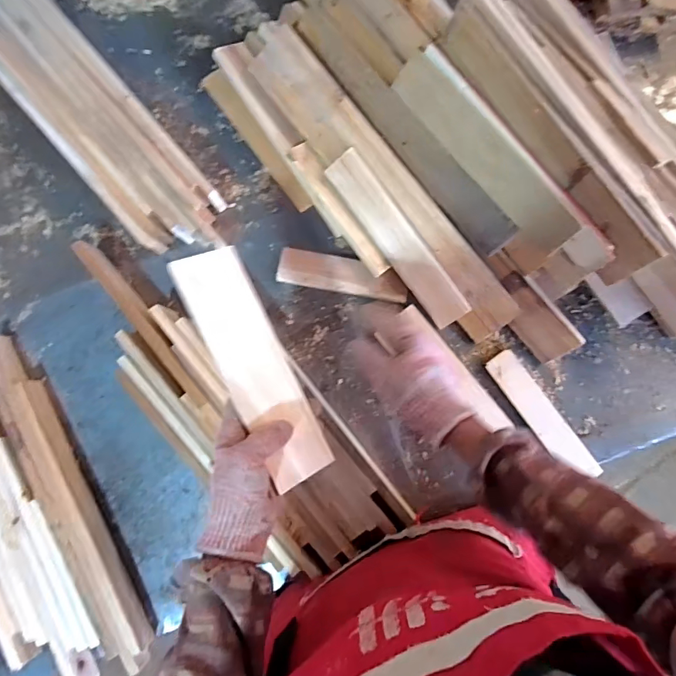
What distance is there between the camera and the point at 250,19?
2.333 ft

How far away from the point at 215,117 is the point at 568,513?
0.710 metres

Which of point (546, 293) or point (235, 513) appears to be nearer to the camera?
point (235, 513)

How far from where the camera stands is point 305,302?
2.219ft

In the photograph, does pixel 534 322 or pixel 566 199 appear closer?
pixel 566 199

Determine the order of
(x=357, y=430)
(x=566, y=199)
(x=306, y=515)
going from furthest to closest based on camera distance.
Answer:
(x=357, y=430) → (x=306, y=515) → (x=566, y=199)

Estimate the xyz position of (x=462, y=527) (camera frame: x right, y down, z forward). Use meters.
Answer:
(0.148, 0.222, 0.529)

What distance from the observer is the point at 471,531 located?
0.526 meters

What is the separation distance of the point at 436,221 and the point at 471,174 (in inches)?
3.05

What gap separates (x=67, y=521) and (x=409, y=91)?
72.9 centimetres

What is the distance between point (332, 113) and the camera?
0.627 metres

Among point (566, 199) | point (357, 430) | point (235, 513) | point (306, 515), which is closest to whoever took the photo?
point (235, 513)

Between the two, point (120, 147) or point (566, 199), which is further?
point (120, 147)

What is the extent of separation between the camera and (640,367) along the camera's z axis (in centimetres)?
64.6

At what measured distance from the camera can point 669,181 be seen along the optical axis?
1.898ft

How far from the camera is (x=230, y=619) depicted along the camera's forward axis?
1.261ft

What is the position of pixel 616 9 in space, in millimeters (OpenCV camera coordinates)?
(434, -510, 658)

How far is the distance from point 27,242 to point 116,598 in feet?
1.718

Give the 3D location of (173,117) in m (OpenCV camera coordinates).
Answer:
(-0.254, -0.347, 0.709)

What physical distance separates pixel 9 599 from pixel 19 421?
0.743ft

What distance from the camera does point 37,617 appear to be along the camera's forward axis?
619 mm

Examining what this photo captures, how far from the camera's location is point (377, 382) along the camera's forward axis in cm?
47.6

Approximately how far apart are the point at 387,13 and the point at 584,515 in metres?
0.649
